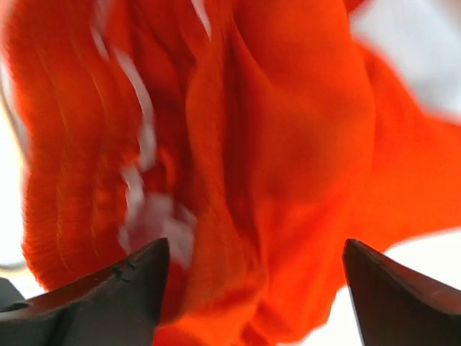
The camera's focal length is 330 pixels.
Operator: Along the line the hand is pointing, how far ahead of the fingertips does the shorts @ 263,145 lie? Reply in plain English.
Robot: Along the tool axis, the shorts @ 263,145 sits beyond the tool tip by 4.7 cm.
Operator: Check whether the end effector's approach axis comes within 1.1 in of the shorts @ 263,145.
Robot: yes
